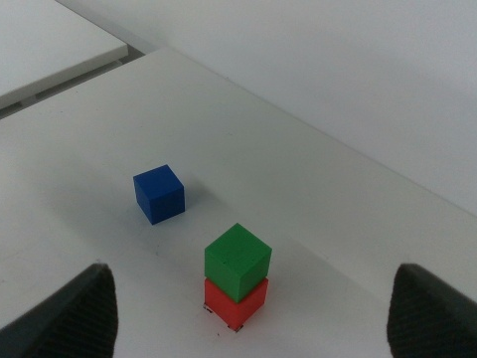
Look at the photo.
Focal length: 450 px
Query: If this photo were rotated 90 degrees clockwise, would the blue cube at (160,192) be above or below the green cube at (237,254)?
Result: Above.
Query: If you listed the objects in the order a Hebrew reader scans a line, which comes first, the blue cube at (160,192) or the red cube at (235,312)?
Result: The red cube.
